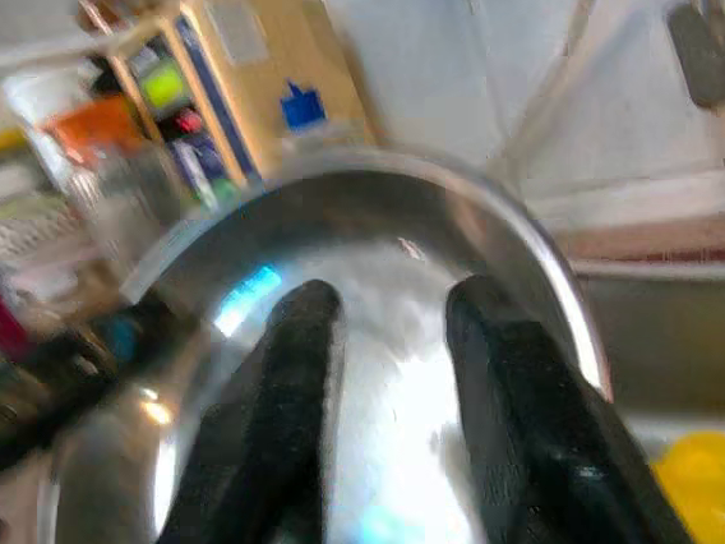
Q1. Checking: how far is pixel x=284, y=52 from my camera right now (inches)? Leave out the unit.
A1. 16.8

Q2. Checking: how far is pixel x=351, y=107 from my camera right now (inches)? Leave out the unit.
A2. 19.4

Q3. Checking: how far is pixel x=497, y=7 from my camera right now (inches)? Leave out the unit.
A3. 17.0

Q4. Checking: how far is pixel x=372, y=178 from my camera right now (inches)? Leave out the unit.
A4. 6.1

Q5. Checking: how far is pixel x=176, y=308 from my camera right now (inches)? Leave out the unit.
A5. 7.6

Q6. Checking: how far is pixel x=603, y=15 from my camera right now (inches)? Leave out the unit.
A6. 15.4

